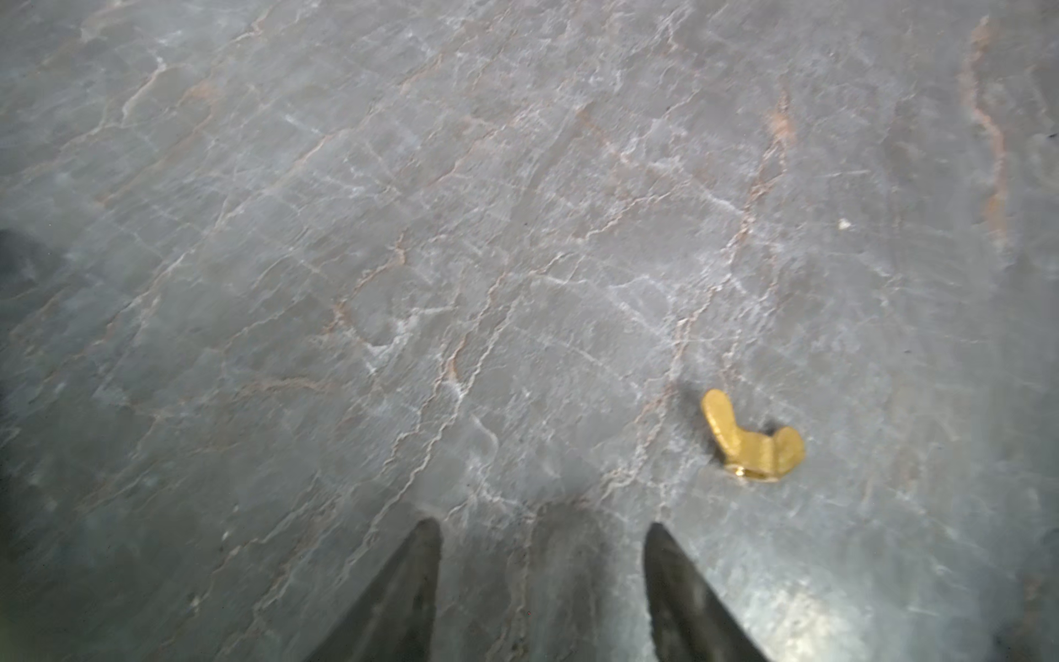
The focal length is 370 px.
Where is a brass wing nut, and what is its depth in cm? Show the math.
Position in the image: (759, 456)
Edge pixels: (708, 422), (794, 467)
Size in the image = √((794 - 708)² + (467 - 422)²) = 97 px
Actual size ≈ 2.9 cm
Distance = focal length × actual size / size in the image = 370 × 2.9 / 97 = 11.1 cm
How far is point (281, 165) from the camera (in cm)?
15.6
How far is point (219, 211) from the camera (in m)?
0.146
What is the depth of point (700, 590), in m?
0.069
